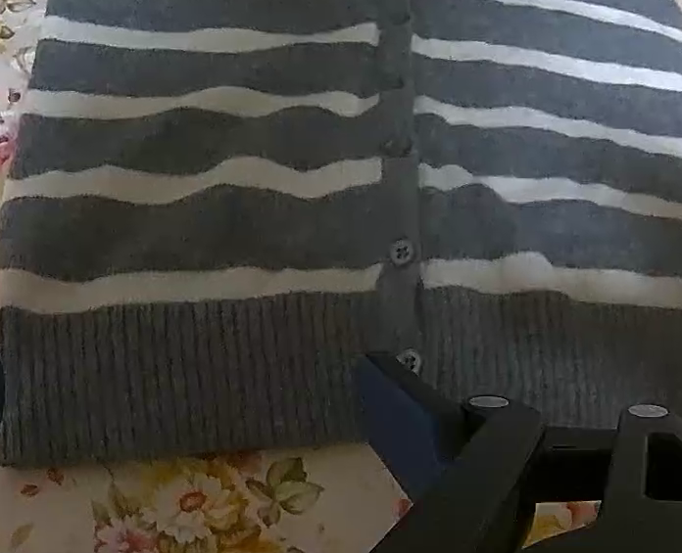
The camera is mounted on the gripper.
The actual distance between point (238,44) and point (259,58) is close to 0.011 m.
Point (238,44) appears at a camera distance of 0.268 m.
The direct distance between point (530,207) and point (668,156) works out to 0.091 m.
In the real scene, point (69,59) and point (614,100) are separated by 0.227 m, point to point.
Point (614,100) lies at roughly 0.298 m from the camera.
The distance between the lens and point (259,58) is 0.265 m.
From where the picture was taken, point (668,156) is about 0.286 m away.
